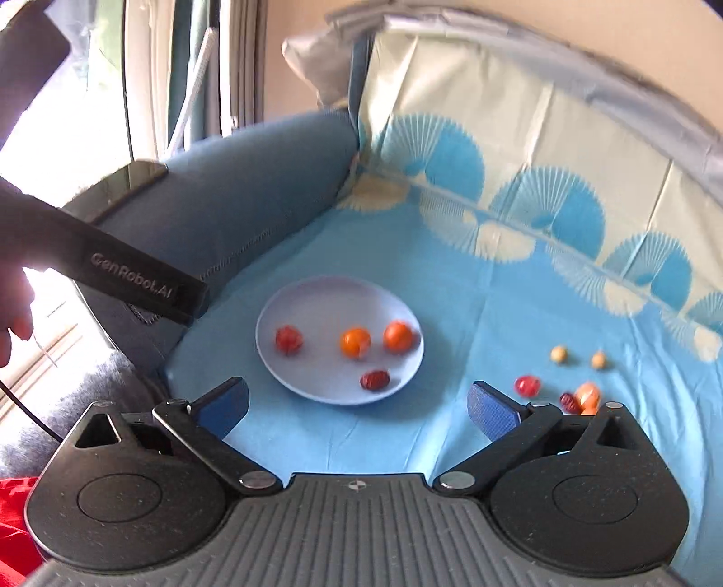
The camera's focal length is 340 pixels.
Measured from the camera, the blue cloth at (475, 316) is 48.9 centimeters away.
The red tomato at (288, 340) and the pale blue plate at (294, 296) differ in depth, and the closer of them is the red tomato.
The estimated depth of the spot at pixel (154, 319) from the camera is 32.7 centimeters.
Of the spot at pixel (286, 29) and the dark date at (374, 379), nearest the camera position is the dark date at (374, 379).
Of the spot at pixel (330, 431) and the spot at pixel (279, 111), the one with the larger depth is the spot at pixel (279, 111).
